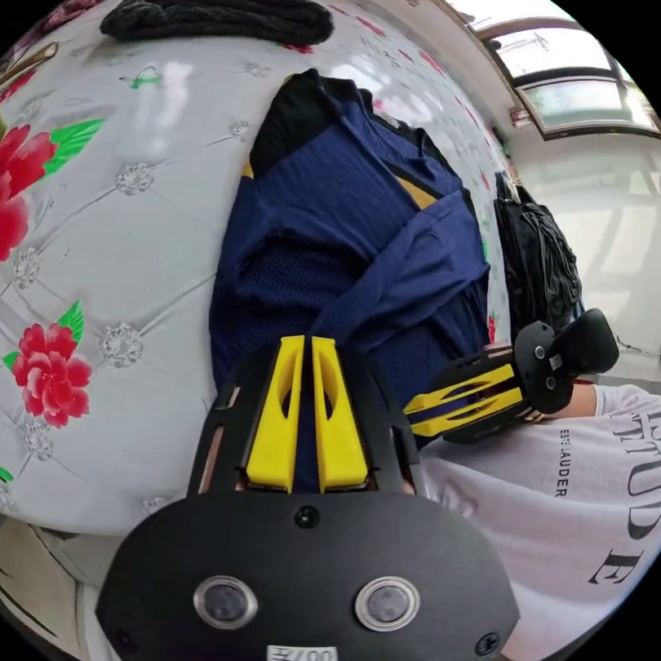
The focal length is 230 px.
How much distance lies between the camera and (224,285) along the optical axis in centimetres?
16.0

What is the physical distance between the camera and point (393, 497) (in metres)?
0.049

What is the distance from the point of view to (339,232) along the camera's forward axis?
0.753 ft

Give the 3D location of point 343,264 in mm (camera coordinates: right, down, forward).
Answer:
(15, -70, 237)

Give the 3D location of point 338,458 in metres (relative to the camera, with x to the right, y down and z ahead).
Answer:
(0.003, 0.040, 0.065)

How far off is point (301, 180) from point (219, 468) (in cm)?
24.8

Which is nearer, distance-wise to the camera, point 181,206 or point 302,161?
point 181,206

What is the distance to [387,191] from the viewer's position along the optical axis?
282 millimetres

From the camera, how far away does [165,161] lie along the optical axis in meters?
0.136

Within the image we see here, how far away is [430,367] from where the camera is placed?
336 mm

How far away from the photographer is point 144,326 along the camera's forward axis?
5.42 inches

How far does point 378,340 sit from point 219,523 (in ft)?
0.795

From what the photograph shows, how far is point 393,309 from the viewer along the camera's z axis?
26.5 centimetres

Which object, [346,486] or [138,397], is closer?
[346,486]

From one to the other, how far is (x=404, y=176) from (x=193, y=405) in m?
0.417

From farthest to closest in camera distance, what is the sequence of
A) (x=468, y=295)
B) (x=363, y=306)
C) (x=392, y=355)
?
(x=468, y=295) → (x=392, y=355) → (x=363, y=306)

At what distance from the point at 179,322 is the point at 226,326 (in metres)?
0.038

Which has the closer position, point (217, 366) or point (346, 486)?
point (346, 486)

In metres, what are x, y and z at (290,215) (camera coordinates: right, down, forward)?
(-0.036, -0.108, 0.197)

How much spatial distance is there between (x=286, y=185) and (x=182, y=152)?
0.107 m

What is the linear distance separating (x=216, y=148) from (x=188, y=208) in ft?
0.241

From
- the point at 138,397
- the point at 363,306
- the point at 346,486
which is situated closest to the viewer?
the point at 346,486

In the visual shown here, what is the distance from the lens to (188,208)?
0.154 meters
